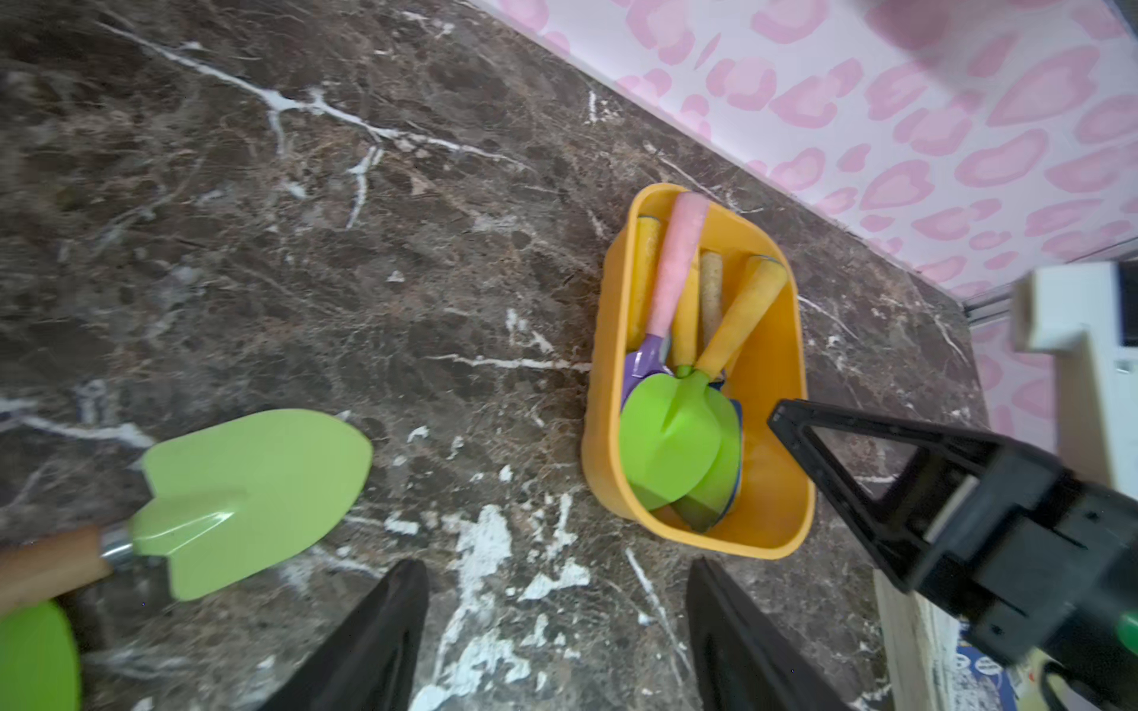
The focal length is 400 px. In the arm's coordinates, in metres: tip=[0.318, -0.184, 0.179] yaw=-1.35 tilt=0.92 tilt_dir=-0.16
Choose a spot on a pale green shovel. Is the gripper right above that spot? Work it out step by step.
Pale green shovel: at (246, 492)
Going straight down, the gripper lands at: (432, 543)
Offset right in the image ≈ -0.097 m
Offset up in the image ≈ 0.026 m
Image right, in the arm's axes = (cos(yaw), sin(yaw)) = (cos(-1.35), sin(-1.35)) = (0.219, -0.976)
Image up, in the arm's axes = (-sin(yaw), cos(yaw)) = (0.976, 0.219)
Move = offset right × image right + offset up × image up = -0.097 × (0.219, -0.976) + 0.026 × (0.976, 0.219) = (0.004, 0.100) m
Target = tip + move = (0.318, -0.184) + (0.004, 0.100) = (0.322, -0.084) m
Length of the move = √(0.004² + 0.100²) = 0.100 m
Lined up (within 0.02 m)? 0.100 ≥ 0.02, so no
